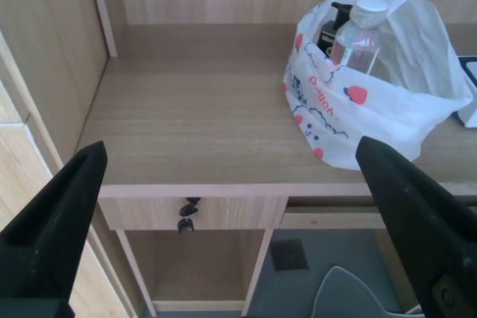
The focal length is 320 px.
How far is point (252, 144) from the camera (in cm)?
48.6
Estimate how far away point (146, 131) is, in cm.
50.2
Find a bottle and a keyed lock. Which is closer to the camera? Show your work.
Bottle: at (358, 36), depth ≈ 38.3 cm
Keyed lock: at (190, 208), depth ≈ 47.1 cm
Compare the depths: 38.3 < 47.1
Answer: bottle
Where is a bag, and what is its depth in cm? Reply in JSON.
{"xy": [349, 105], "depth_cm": 41.8}
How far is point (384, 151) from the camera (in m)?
0.116
